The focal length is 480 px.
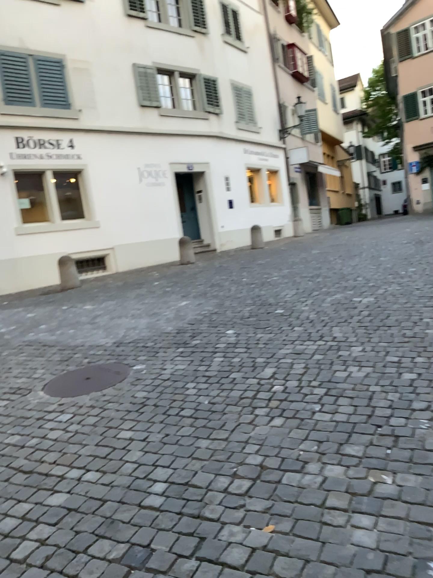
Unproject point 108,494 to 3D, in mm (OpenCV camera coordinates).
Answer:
(-531, 1048, 2396)

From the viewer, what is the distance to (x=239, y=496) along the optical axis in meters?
2.21

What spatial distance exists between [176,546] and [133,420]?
1.34 m

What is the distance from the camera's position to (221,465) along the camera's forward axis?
2.50 metres

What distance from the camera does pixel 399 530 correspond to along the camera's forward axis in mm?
1844

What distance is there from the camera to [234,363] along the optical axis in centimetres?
402

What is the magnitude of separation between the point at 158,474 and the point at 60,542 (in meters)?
0.57

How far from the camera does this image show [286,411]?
3000mm

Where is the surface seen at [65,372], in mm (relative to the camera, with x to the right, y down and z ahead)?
(-1366, 817, 4402)

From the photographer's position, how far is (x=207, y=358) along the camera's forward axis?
4.24 meters

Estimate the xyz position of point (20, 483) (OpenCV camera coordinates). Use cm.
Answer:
(-106, 109, 264)

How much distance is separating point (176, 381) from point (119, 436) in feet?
2.89

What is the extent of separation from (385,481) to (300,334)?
7.80 ft

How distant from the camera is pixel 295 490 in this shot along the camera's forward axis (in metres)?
2.19

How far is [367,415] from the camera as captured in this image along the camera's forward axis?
2.76 metres

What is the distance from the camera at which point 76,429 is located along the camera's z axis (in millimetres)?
3191

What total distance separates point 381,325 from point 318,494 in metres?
2.48
